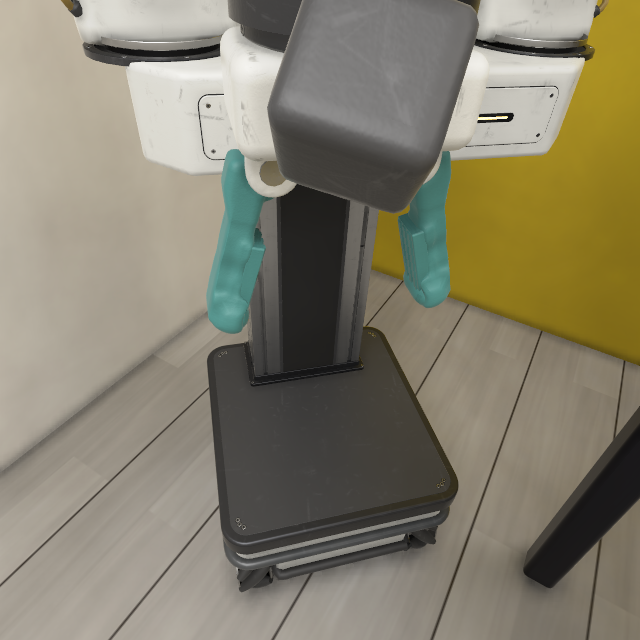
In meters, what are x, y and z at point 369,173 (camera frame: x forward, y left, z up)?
(0.066, -0.007, 0.021)

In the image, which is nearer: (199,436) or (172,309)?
(199,436)

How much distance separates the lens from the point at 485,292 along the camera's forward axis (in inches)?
59.25

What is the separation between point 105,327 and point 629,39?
4.431ft

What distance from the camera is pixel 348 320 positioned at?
888mm

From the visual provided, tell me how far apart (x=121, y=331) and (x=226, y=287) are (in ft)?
3.684

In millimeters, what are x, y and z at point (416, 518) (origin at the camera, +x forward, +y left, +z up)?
(812, -169, -348)

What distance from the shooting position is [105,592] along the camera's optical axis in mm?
859

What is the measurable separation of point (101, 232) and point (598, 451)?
128.5 cm

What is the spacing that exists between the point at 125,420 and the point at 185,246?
1.593ft

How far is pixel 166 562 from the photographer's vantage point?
0.903 m

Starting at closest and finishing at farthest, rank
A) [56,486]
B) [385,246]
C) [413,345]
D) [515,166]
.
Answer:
[56,486]
[515,166]
[413,345]
[385,246]

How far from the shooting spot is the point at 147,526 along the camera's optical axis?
954 mm

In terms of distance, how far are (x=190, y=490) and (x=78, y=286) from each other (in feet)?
1.692

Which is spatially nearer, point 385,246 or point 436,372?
point 436,372

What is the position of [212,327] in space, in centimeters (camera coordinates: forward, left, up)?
(142.3, 33.1, -2.3)

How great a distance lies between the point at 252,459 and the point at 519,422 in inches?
29.30

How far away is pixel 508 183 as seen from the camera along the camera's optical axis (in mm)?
1281

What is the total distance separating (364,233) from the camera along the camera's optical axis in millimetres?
773

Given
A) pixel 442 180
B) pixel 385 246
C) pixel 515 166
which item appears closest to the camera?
pixel 442 180

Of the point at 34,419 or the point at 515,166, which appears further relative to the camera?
the point at 515,166

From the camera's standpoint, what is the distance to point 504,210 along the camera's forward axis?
52.26 inches

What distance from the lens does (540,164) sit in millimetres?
1213
